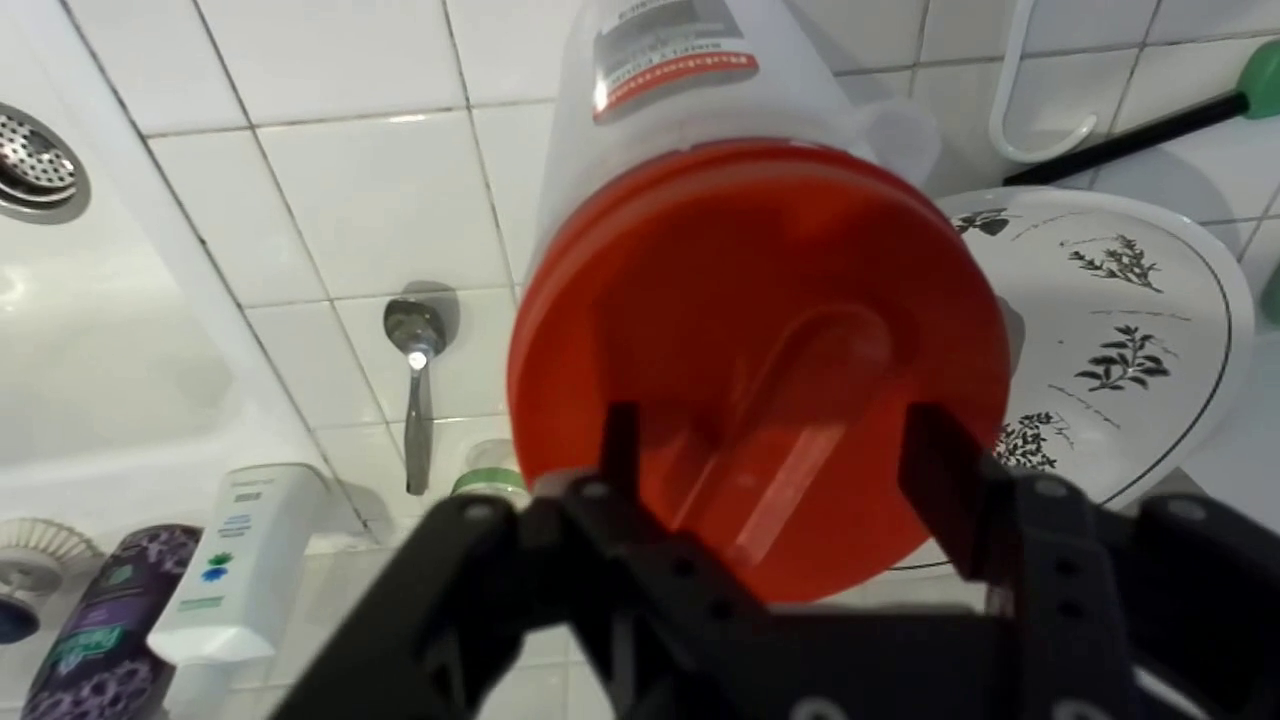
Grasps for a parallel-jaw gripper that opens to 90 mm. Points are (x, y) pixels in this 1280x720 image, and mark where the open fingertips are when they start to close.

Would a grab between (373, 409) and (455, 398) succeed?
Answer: Yes

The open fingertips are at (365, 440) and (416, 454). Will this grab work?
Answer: No

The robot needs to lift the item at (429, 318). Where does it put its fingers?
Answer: [[393, 382], [438, 386]]

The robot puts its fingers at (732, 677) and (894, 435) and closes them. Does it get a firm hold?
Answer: No

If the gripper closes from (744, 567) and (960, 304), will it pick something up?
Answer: No

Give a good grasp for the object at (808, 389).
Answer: [[722, 562], [859, 248]]

